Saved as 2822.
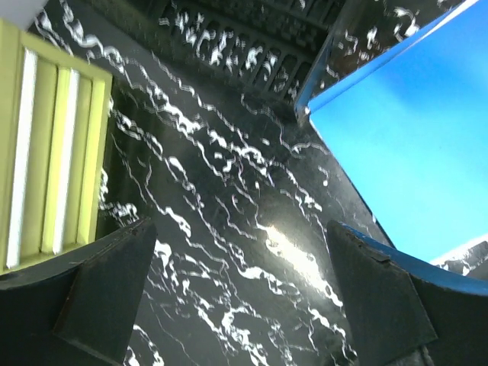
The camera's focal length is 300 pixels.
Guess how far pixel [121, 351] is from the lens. 10.9 centimetres
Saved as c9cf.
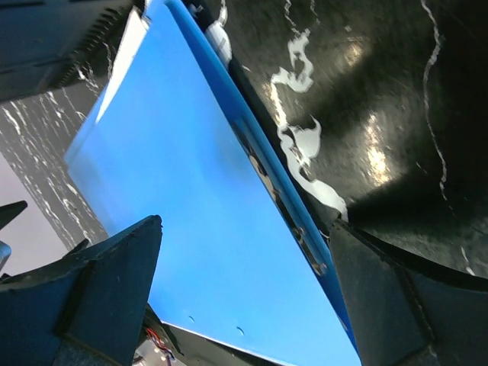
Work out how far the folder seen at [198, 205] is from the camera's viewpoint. 21.2 centimetres
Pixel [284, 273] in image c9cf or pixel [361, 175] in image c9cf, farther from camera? Pixel [284, 273] in image c9cf
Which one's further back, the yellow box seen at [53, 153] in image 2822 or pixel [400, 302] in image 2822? The yellow box seen at [53, 153] in image 2822
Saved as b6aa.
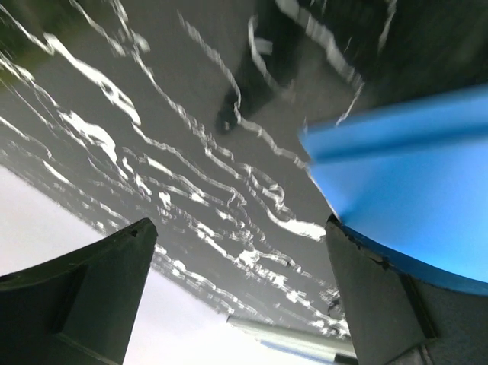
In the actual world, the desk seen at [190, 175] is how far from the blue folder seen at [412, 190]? 11.3 centimetres
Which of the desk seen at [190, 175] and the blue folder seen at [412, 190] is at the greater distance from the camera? The desk
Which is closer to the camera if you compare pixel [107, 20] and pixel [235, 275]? Pixel [107, 20]
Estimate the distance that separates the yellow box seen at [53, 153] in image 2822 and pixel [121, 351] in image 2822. 34.6 centimetres
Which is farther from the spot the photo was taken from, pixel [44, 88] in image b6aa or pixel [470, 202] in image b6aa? Pixel [44, 88] in image b6aa
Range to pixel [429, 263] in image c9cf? 8.8 centimetres
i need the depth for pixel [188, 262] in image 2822 43.3 centimetres
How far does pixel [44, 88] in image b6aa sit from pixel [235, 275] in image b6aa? 21.0 centimetres
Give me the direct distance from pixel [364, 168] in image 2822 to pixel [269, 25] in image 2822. 22.5 centimetres
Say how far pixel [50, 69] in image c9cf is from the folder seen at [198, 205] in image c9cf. 14.5 centimetres
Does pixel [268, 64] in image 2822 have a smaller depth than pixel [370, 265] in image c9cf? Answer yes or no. No
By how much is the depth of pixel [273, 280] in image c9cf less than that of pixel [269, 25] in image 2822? 20.0 centimetres
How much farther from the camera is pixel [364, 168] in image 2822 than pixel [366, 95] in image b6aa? 28.2 centimetres
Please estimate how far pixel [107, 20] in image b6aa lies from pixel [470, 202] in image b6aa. 14.5 centimetres
